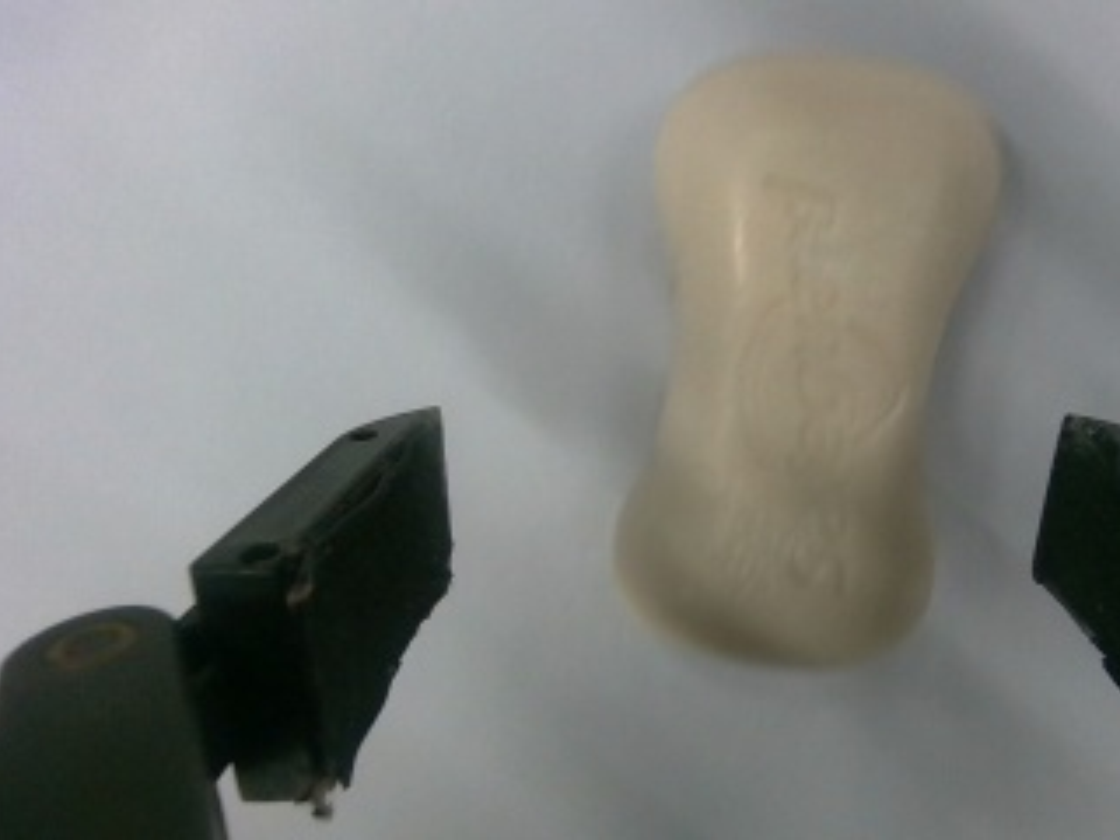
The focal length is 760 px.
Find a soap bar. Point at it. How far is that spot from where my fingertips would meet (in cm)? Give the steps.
Where the fingertips would meet: at (726, 478), depth ~ 11.2 cm
Soap bar: at (824, 152), depth ~ 10.2 cm
Ahead = object depth - fingertip depth = 10.2 - 11.2 = -1.0 cm
Right of the fingertips ~ 1.2 cm
Down from the fingertips ~ -4.5 cm
Total distance = sqrt(ahead**2 + right**2 + down**2) = sqrt((-1.0)**2 + 1.2**2 + (-4.5)**2) = 4.8 cm
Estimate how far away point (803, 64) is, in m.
0.109
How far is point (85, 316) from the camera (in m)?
0.141
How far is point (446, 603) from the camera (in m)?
0.149
